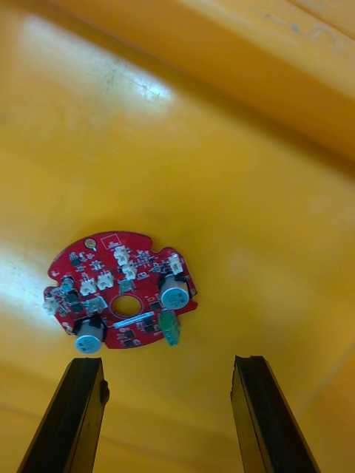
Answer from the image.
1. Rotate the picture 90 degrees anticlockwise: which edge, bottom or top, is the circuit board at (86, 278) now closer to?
Bottom.
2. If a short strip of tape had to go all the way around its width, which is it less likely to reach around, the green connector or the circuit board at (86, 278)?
The circuit board.
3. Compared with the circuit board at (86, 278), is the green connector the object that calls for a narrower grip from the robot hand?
Yes.
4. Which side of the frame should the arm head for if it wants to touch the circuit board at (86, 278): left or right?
Left.
